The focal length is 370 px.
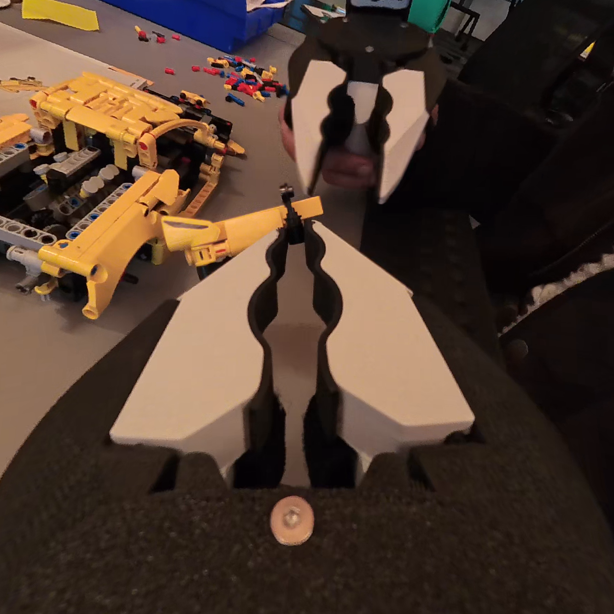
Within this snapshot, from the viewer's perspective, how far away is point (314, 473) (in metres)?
0.191

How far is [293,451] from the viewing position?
195 mm

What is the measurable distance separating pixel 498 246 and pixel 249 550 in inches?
14.62

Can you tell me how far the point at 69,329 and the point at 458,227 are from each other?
31.0cm

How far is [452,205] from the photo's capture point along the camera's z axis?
38.4cm

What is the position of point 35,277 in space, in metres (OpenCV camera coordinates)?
(-0.127, -0.015, 0.170)

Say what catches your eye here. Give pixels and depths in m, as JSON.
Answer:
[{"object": "yellow panel sub-assembly", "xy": [237, 232], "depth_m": 0.152}]

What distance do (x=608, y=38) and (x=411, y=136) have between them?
143.15 inches

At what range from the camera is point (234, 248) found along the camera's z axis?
0.154 meters

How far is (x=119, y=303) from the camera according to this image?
211mm

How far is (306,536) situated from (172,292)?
193 mm

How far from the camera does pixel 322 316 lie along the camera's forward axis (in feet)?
0.367

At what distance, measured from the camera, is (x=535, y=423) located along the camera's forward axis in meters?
0.070

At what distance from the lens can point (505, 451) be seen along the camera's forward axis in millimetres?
66

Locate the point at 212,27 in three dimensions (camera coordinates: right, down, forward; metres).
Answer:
(-0.134, -0.396, 0.475)
